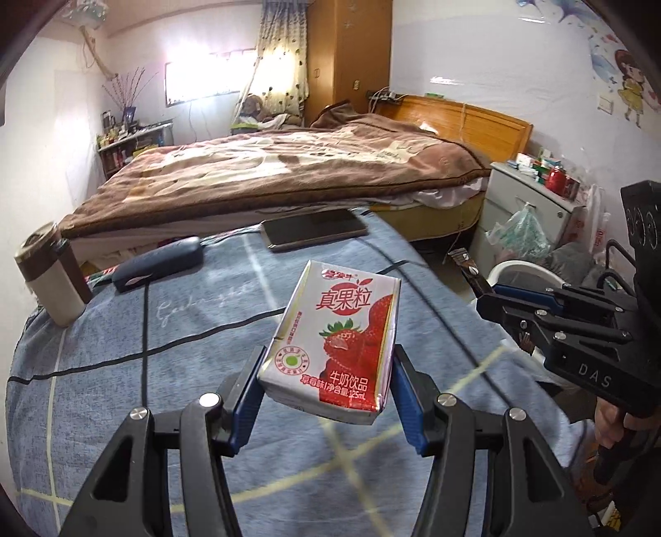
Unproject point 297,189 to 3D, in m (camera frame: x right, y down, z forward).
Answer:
(-0.081, -0.266, 0.671)

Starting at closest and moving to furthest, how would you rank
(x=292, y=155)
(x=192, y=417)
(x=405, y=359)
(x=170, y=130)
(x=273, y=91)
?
(x=192, y=417) < (x=405, y=359) < (x=292, y=155) < (x=170, y=130) < (x=273, y=91)

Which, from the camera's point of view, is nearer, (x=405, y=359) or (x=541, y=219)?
(x=405, y=359)

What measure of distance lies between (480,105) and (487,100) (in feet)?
0.23

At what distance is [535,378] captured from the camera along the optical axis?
20.2 cm

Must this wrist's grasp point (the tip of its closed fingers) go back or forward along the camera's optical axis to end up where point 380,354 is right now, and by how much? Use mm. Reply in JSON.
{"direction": "back", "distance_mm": 28}

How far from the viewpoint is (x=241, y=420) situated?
0.242 ft

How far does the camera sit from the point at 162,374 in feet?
0.64

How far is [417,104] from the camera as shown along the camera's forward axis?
144.1 cm

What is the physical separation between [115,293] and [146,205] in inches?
15.36

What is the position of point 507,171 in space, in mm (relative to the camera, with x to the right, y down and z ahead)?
(694, -438, 725)

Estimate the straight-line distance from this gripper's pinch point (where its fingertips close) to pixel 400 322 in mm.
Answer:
145

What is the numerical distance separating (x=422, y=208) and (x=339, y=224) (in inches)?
22.11

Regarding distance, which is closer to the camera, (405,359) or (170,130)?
(405,359)

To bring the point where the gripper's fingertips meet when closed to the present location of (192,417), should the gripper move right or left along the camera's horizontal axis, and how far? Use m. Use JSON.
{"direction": "left", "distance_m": 0.043}

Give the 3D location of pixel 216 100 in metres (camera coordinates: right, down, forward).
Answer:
(-1.116, -1.866, 1.897)

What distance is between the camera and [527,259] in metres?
0.73

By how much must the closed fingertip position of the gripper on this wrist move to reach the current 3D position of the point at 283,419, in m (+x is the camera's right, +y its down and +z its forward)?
(-0.034, 0.071, 0.048)

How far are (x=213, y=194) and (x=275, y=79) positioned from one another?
7.555 feet

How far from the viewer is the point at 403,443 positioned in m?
0.16

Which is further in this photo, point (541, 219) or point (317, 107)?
point (317, 107)

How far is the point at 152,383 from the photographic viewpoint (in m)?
0.19

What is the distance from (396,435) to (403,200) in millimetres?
778

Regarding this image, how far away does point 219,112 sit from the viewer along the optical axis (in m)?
1.99

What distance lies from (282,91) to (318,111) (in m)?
0.54

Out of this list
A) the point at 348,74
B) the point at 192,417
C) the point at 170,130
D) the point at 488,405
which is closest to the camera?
the point at 192,417

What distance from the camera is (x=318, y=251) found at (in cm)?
34.6
